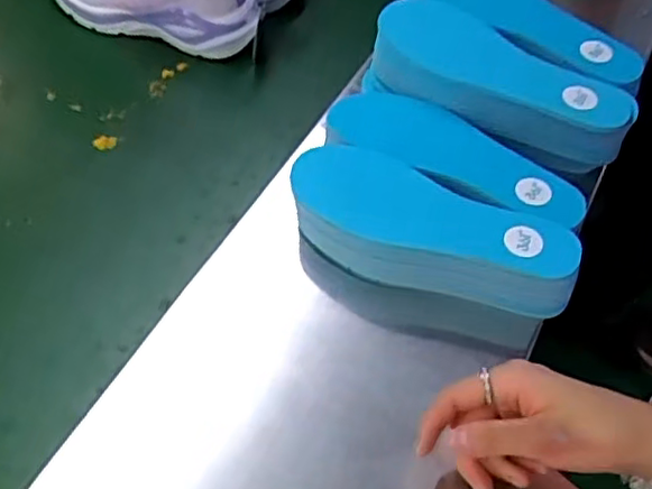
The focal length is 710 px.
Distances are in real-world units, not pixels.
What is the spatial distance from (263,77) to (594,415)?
0.44m

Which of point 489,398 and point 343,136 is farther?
point 343,136

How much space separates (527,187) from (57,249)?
14.06 inches

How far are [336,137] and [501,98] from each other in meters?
0.13

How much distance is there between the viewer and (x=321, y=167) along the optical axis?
508 millimetres

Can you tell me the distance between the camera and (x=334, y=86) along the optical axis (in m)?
0.67

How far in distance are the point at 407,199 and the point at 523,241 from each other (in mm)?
86

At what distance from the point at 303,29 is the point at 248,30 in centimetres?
6.0

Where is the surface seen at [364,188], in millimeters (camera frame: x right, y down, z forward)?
(27, -38, 501)

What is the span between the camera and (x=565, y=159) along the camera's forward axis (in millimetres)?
554

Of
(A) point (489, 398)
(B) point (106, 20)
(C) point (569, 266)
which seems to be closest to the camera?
(A) point (489, 398)

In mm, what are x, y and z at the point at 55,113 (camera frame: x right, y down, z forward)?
(-230, -111, 648)

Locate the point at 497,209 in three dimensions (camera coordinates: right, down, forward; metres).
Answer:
(0.119, -0.024, 0.486)

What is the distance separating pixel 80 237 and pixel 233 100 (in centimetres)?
18.5

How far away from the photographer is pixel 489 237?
47.2 cm

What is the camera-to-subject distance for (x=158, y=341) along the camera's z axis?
18.52 inches

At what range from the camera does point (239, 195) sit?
593 millimetres

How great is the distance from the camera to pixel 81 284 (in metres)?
0.54

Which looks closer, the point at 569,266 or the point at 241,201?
the point at 569,266

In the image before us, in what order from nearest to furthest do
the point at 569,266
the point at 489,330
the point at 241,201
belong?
the point at 569,266 → the point at 489,330 → the point at 241,201

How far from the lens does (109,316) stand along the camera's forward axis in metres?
0.53

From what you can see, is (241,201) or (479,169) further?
(241,201)

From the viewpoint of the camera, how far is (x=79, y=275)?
0.55 metres
